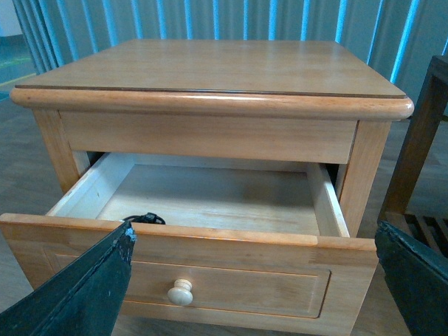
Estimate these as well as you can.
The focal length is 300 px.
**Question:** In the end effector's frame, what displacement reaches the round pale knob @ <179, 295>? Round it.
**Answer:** 5 centimetres left, 19 centimetres down, 11 centimetres forward.

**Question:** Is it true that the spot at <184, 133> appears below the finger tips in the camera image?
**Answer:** No.

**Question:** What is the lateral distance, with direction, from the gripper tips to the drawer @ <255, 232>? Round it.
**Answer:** 2 centimetres right.

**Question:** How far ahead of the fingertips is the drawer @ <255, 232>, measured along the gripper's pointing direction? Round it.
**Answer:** Approximately 13 centimetres.

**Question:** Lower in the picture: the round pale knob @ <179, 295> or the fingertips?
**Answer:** The round pale knob @ <179, 295>.

